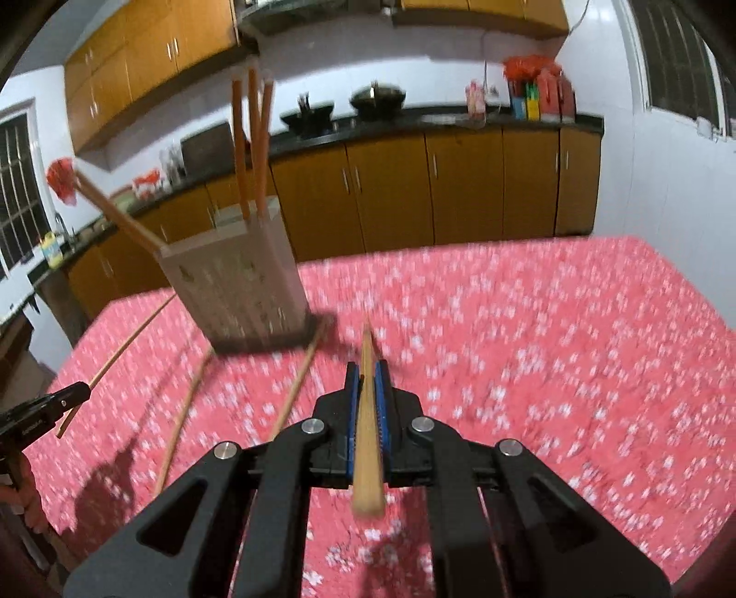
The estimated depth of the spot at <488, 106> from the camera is one hundred forty-nine centimetres.
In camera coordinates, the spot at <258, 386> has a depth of twenty-six centimetres.
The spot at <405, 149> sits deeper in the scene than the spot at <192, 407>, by ninety-seven centimetres.
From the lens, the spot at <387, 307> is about thirty-three centimetres away.
